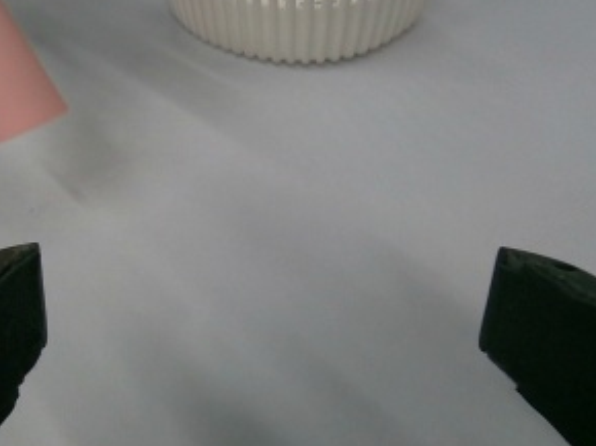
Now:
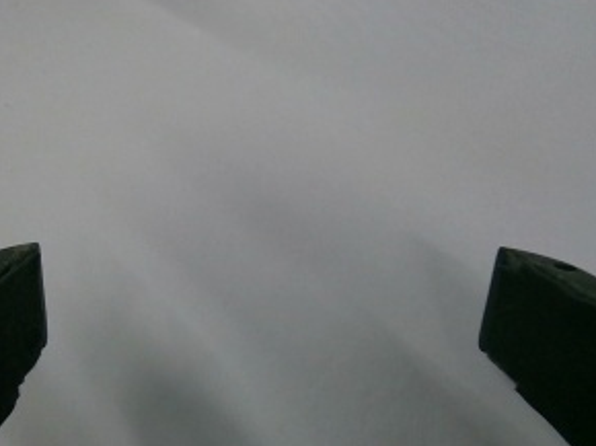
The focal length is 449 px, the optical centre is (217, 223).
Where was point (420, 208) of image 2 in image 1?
[434, 328]
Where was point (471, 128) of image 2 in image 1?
[480, 239]
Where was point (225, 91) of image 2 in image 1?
[241, 198]
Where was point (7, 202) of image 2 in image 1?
hidden
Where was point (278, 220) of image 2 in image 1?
[296, 341]
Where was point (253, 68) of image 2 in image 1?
[267, 173]
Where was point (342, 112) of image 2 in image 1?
[354, 221]
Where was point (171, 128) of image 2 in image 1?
[190, 238]
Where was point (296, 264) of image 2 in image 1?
[316, 388]
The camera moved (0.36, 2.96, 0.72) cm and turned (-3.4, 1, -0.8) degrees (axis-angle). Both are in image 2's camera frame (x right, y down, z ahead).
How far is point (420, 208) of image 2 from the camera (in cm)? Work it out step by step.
Match in image 1: (434, 328)
Lens distortion: small
With the camera's turn undone = (434, 328) rotated by (3.4, -1, 0.8) degrees = (421, 302)
Parallax in y = 302 - 208 = 94 px
Pixels from centre = 302 - 223 = 79 px
Depth = (focal length * move down - pixels from centre * move ahead) / parallax = (449 * 2.96 - 79 * 0.72) / 94 = (1329.04 - 56.88) / 94 = 1272.16 / 94 = 13.5 cm
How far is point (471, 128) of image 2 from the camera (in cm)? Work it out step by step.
Match in image 1: (480, 239)
Lens distortion: small
With the camera's turn undone = (480, 239) rotated by (3.4, -1, 0.8) degrees = (469, 216)
Parallax in y = 216 - 128 = 88 px
Pixels from centre = 216 - 223 = -7 px
Depth = (focal length * move down - pixels from centre * move ahead) / parallax = (449 * 2.96 - (-7) * 0.72) / 88 = (1329.04 - (-5.04)) / 88 = 1334.08 / 88 = 15.2 cm
